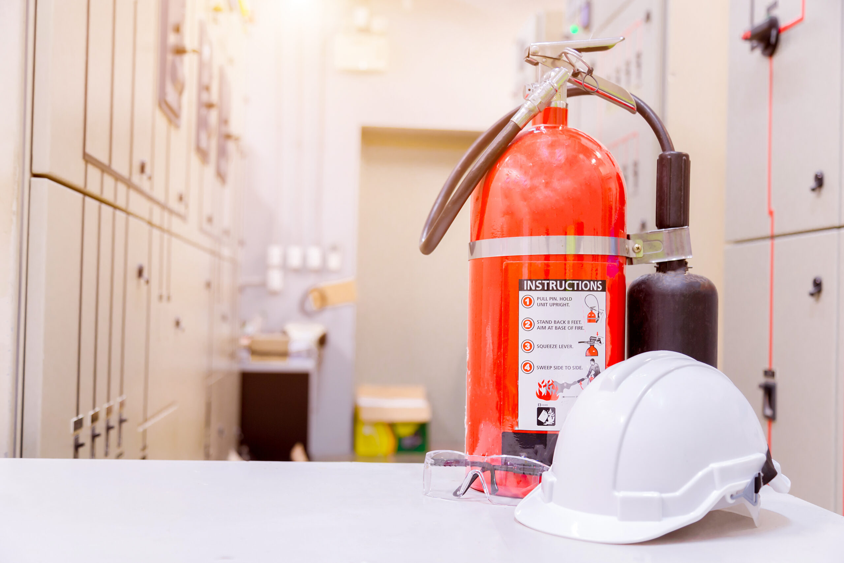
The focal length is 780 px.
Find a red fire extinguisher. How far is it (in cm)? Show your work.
Location: (541, 257)
Endpoints: (514, 494), (568, 41)
Size in the image = sqrt((568 - 514)^2 + (494 - 41)^2) = 456 px
Physical size ≈ 54.7 cm
Depth = focal length * physical size / size in the image = 780 * 54.7 / 456 = 93.6 cm
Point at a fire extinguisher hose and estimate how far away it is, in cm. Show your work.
Location: (490, 156)
Endpoints: (422, 230), (637, 98)
Size in the image = sqrt((637 - 422)^2 + (230 - 98)^2) = 252 px
Physical size ≈ 31.3 cm
Depth = focal length * physical size / size in the image = 780 * 31.3 / 252 = 96.9 cm
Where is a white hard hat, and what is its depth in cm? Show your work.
Location: (652, 453)
Endpoints: (516, 509), (754, 415)
Size in the image = sqrt((754 - 516)^2 + (509 - 415)^2) = 256 px
Physical size ≈ 25.4 cm
Depth = focal length * physical size / size in the image = 780 * 25.4 / 256 = 77.4 cm
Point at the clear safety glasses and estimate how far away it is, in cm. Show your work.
Location: (479, 477)
Endpoints: (422, 475), (538, 479)
Size in the image = sqrt((538 - 422)^2 + (479 - 475)^2) = 116 px
Physical size ≈ 13.3 cm
Depth = focal length * physical size / size in the image = 780 * 13.3 / 116 = 89.4 cm
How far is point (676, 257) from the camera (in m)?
0.949
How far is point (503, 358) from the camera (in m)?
0.945
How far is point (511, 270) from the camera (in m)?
0.941
